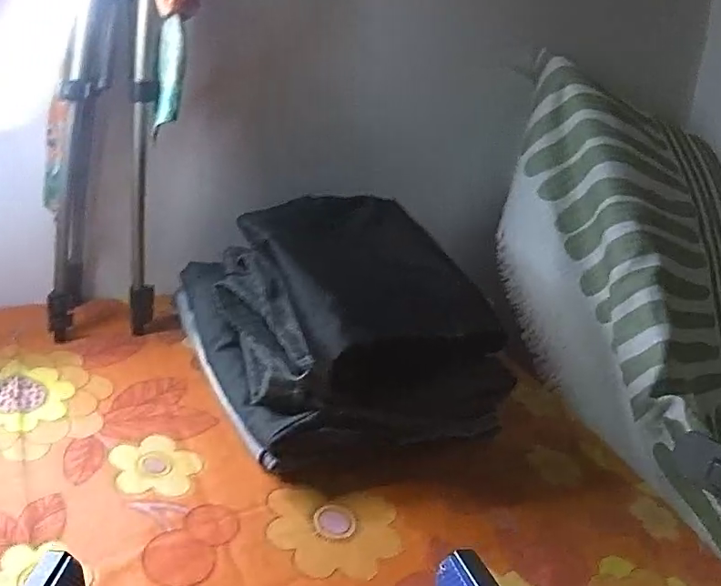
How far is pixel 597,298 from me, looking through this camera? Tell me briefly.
It's about 67.8 centimeters away.
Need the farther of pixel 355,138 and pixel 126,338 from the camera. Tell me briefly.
The farther one is pixel 355,138.
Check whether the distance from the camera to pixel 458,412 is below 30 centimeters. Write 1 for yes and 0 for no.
0
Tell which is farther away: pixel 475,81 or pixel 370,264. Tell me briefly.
The farther one is pixel 475,81.
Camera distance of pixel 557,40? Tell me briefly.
That's 75.6 centimeters.
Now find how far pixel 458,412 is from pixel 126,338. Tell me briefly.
32.3 centimeters or so.
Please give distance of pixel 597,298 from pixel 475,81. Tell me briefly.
About 32.1 centimeters apart.
